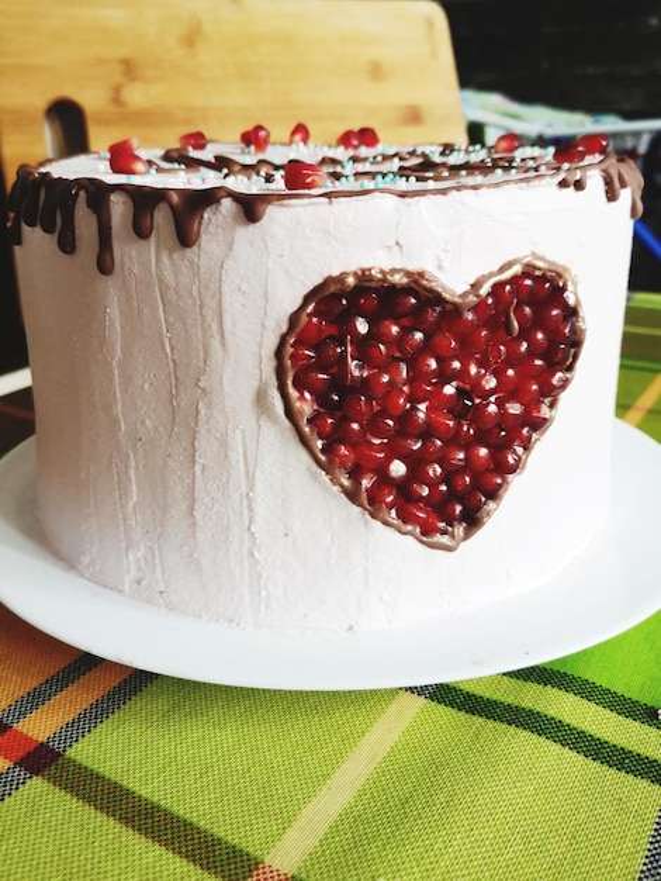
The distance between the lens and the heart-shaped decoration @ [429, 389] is 15 inches.
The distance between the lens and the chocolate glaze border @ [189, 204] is 15 inches.
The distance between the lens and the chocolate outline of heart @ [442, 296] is 15 inches.
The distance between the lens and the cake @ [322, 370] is 15 inches.
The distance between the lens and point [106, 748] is 14 inches.
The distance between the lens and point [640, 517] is 18 inches.
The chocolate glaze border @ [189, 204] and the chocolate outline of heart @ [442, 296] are 3 inches apart.
